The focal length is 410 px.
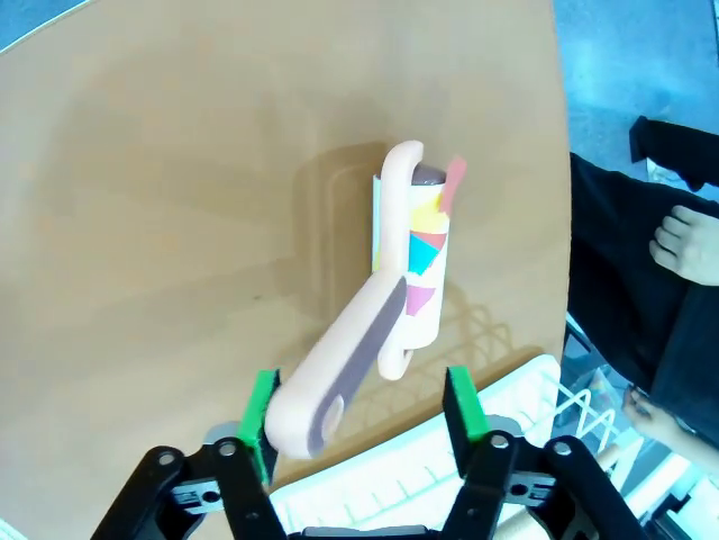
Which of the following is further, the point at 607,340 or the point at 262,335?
the point at 607,340

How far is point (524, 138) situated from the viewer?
25.8cm

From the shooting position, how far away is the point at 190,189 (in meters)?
0.197

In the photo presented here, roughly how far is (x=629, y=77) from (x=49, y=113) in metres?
1.889

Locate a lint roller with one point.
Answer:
(388, 303)

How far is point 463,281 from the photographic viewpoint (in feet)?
0.952

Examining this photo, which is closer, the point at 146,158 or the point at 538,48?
the point at 146,158

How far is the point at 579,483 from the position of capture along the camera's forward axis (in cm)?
7.9

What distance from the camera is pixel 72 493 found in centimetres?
23.9

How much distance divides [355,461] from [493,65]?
321mm

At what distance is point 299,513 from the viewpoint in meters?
0.319

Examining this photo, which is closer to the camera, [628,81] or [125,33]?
[125,33]

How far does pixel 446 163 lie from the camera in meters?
0.245

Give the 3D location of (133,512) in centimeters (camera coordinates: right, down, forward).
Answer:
(-5.1, 5.4, 7.2)

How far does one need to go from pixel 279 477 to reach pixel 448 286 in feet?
0.678

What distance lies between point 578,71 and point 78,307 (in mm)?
1582

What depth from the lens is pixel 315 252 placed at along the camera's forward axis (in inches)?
9.37

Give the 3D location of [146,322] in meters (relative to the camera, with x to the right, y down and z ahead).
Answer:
(-0.124, 0.027, 0.216)
